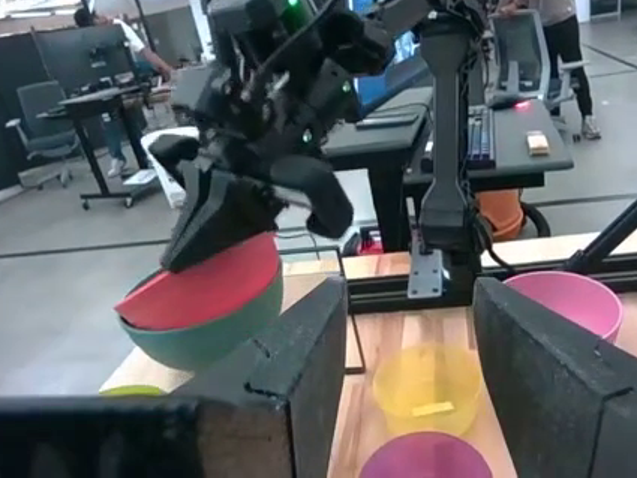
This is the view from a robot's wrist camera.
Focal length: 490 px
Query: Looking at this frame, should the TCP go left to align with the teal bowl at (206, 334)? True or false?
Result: True
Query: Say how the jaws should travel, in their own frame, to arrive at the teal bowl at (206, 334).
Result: Left by 14.0 cm, down by 16.9 cm, forward by 23.4 cm
